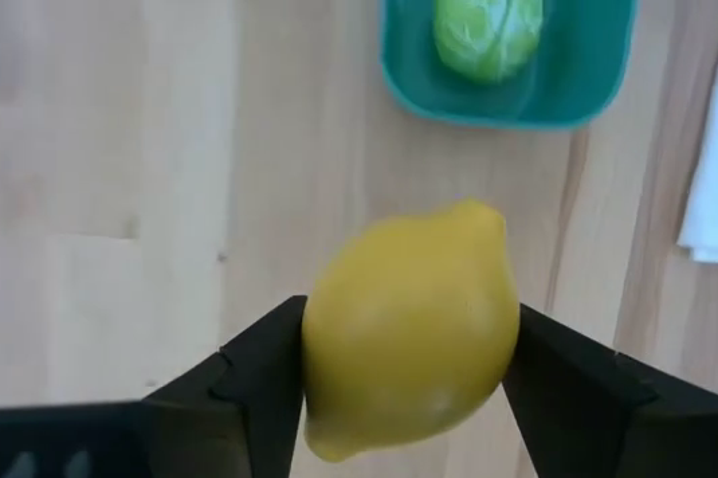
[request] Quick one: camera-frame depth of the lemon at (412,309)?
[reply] Approximately 77 millimetres.
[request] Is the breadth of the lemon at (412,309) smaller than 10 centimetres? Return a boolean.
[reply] True
